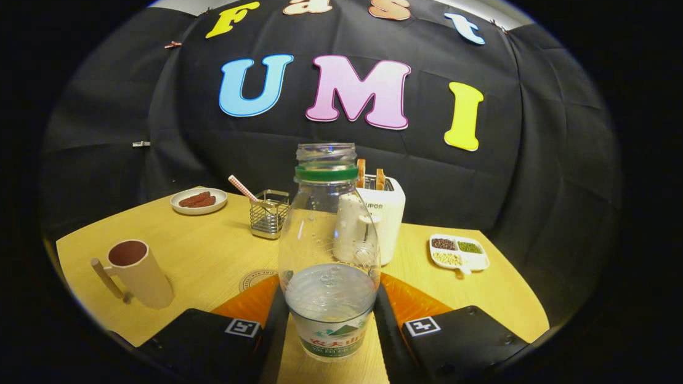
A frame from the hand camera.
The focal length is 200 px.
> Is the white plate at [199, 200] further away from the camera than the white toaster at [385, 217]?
Yes.
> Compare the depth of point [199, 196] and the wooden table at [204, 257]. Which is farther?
Point [199, 196].
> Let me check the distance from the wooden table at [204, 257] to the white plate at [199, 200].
0.319 metres.
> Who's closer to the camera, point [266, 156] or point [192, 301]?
Point [192, 301].
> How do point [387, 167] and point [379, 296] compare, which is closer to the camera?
Point [379, 296].
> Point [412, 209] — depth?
0.682 metres.
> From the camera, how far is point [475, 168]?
0.626 metres.
